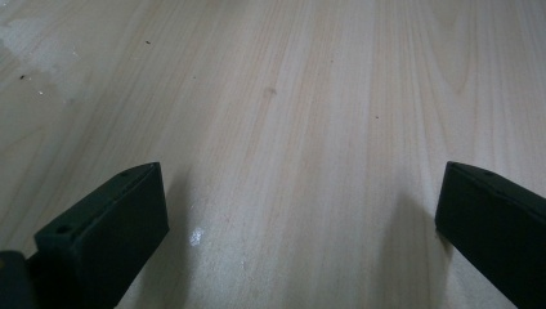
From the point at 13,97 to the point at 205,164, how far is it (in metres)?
0.092

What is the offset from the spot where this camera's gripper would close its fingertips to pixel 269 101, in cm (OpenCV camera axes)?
(-1.1, -3.0, 0.6)

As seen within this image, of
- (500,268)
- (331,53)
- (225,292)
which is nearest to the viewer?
(500,268)

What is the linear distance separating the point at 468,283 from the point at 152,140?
12.2cm

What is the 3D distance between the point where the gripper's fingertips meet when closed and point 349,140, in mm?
25

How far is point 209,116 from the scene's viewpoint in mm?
116

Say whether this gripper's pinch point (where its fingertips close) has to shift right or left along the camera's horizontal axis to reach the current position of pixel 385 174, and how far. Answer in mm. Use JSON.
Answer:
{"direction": "right", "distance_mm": 33}

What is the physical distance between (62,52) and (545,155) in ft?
0.703

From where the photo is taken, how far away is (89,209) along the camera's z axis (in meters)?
0.060

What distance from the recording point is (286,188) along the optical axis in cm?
10.2

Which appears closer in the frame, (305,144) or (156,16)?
(305,144)

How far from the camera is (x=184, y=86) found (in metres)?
0.123

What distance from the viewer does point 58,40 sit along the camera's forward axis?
0.135 metres

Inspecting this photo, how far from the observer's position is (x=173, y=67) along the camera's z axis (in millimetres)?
128

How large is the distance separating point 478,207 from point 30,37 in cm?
19.5

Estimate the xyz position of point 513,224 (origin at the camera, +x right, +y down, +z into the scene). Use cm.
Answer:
(5.1, 1.5, 5.9)

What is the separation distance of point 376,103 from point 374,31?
4.5 centimetres

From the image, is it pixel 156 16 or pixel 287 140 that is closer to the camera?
pixel 287 140

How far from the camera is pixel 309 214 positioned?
0.098 metres

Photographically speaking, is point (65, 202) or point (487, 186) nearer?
point (487, 186)

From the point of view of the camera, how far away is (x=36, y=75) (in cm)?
12.5

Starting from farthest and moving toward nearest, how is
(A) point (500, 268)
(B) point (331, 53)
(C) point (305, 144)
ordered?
(B) point (331, 53)
(C) point (305, 144)
(A) point (500, 268)

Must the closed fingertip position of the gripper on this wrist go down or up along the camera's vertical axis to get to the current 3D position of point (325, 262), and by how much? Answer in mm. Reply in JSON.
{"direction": "down", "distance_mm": 28}

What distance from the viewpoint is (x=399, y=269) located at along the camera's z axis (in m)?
0.090

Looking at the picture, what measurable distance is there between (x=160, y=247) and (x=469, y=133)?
126 mm

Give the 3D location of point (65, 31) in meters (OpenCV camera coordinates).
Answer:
(-0.103, -0.061, 0.138)

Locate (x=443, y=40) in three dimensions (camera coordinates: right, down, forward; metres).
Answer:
(0.084, -0.057, 0.137)
